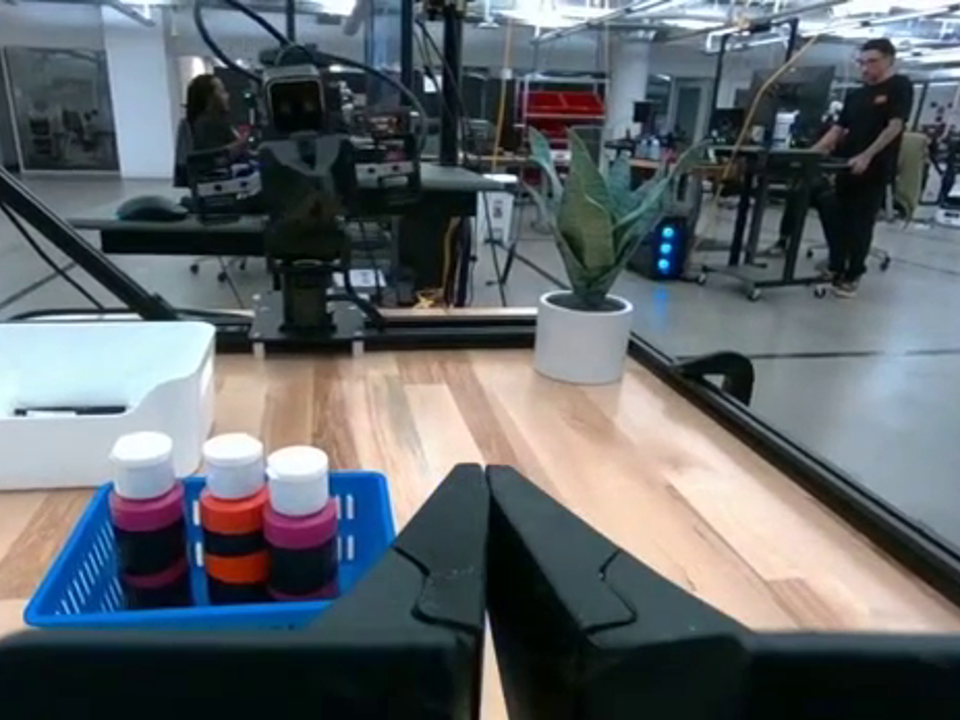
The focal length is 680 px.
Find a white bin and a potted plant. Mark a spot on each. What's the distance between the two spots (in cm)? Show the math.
White bin: pixel (59, 364), depth ≈ 55.8 cm
Potted plant: pixel (602, 214), depth ≈ 62.9 cm
Difference in the image plane ≈ 49.1 cm
Depth difference = 62.9 − 55.8 = 7.1 cm
Straight-line distance = √(difference in the image plane² + depth difference²) = √(49.1² + 7.1²) = 49.6 cm
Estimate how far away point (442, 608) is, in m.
0.06
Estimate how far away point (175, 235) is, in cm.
125.0
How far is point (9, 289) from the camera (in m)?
3.17
